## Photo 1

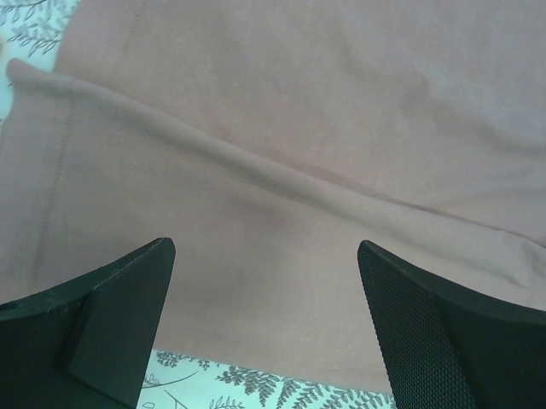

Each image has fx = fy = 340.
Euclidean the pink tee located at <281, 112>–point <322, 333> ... 14 centimeters
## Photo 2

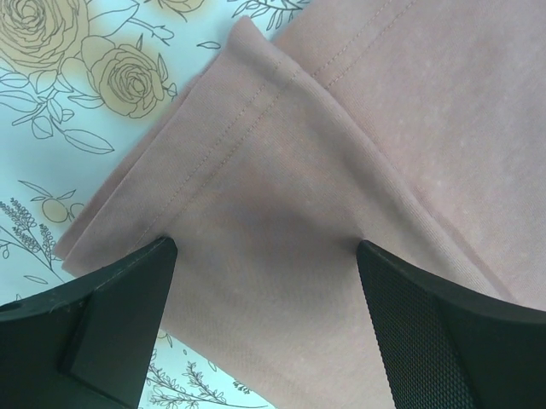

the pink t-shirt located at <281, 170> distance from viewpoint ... 14 centimeters
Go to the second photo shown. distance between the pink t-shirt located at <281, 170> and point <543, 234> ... 12 centimeters
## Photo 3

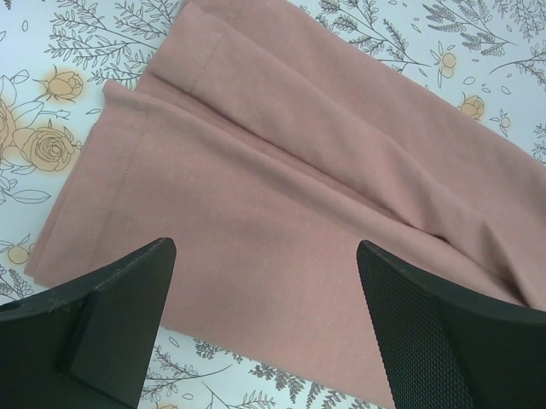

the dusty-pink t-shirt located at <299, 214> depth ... 22 centimeters
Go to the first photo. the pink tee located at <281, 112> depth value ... 19 centimeters
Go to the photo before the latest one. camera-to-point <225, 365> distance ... 18 centimeters
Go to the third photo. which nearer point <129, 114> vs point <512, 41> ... Point <129, 114>
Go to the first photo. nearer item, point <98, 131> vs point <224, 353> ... Point <98, 131>
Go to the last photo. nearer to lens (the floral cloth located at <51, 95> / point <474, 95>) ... The floral cloth located at <51, 95>
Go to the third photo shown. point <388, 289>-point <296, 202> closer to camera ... Point <388, 289>
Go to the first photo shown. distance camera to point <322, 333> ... 22 centimeters
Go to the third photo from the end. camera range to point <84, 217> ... 18 centimeters
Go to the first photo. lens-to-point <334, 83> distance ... 19 centimeters
